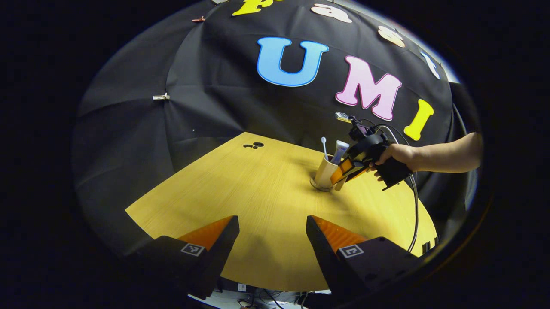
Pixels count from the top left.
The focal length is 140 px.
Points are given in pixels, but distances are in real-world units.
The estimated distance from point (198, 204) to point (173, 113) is 0.57 m.
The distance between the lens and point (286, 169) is 0.51 m.
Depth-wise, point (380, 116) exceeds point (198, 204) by 0.27 m.
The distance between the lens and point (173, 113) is 0.53 m.
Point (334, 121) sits 0.63 m from the camera.
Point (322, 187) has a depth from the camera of 0.43 m.
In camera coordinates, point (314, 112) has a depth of 0.63 m.
